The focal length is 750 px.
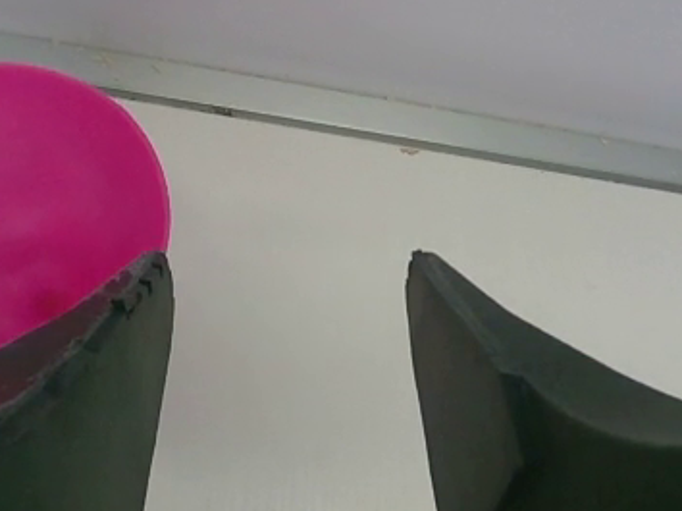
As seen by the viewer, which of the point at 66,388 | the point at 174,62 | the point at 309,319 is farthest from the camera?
the point at 174,62

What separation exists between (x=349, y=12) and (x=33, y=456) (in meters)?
0.290

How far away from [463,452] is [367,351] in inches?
9.93

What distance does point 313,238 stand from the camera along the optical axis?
0.365 metres

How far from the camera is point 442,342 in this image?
11.8 centimetres

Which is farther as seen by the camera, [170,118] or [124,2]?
[170,118]

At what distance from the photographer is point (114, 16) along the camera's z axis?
34.2cm

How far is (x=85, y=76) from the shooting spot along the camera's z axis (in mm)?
366

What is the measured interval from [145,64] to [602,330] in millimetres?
269

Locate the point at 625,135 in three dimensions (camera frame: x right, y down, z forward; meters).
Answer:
(0.160, -0.068, 0.426)

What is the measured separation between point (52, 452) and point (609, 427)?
2.09 inches

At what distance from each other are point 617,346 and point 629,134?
120 millimetres

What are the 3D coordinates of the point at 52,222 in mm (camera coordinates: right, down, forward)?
(-78, -9, 199)

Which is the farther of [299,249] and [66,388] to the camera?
[299,249]

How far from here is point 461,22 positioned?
13.03 inches

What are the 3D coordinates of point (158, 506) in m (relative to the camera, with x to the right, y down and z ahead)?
(-0.076, 0.103, 0.318)

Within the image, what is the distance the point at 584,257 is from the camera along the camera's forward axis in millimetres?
399

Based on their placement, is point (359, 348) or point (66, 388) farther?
point (359, 348)

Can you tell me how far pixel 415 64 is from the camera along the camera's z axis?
365mm

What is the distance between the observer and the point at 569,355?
0.315 feet

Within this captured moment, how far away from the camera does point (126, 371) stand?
10.7 centimetres

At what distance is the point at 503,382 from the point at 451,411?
0.026 meters

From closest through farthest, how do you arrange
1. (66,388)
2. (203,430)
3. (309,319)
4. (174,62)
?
(66,388) < (203,430) < (309,319) < (174,62)
